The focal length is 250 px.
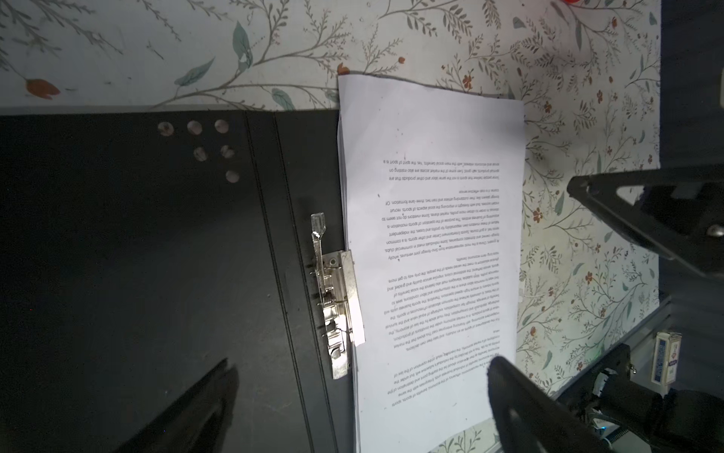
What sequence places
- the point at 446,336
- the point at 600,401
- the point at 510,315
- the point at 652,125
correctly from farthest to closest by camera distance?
the point at 652,125
the point at 600,401
the point at 510,315
the point at 446,336

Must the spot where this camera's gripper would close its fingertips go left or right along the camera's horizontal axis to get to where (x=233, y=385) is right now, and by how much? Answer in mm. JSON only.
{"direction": "left", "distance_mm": 47}

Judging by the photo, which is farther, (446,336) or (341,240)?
(446,336)

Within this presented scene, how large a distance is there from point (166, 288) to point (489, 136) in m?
0.304

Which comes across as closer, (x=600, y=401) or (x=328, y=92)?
(x=328, y=92)

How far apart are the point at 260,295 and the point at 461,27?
295 millimetres

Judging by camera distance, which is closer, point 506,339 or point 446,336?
point 446,336

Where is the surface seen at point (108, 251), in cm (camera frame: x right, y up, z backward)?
(-14.4, -1.3, -14.4)

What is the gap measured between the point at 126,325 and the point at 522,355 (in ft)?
1.335

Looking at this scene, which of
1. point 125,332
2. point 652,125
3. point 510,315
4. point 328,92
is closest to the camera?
point 125,332

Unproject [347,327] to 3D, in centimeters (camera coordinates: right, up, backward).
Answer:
(-1.3, -7.7, -20.8)

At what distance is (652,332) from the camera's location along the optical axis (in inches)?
19.76

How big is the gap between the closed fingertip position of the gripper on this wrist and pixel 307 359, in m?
0.122

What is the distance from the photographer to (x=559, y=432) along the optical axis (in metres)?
0.062

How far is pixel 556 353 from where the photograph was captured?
0.363 m

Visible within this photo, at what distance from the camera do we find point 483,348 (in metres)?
0.286

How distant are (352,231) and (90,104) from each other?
0.563ft

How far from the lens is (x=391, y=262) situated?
0.741ft

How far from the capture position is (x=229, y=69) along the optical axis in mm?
169

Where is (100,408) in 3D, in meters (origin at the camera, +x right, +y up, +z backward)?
(-0.152, -0.098, -0.147)

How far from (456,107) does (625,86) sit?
37.1 centimetres

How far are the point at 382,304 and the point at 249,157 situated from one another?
0.152 metres

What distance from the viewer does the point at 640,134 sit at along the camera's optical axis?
43.1cm

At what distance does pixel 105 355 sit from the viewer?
0.481 ft

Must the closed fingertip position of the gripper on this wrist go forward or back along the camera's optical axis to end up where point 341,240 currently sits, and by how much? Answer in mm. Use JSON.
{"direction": "forward", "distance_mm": 112}

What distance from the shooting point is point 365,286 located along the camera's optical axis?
21.5cm

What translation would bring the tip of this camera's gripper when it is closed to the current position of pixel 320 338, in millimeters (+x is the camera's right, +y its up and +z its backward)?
(-33, -32, -108)
